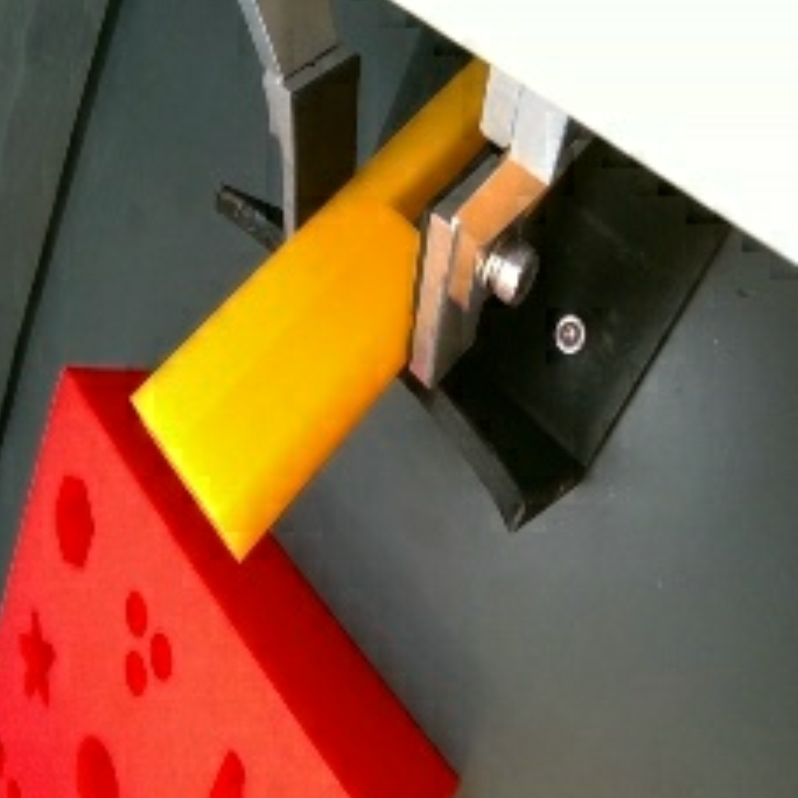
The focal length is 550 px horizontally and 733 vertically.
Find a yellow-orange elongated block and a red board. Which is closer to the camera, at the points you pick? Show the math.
Yellow-orange elongated block: pixel (250, 407), depth ≈ 12.2 cm
Red board: pixel (141, 680), depth ≈ 25.0 cm
Comparison: 12.2 < 25.0
Closer to the camera: yellow-orange elongated block
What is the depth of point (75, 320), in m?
0.360
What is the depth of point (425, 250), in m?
0.125
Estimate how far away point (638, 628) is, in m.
0.175
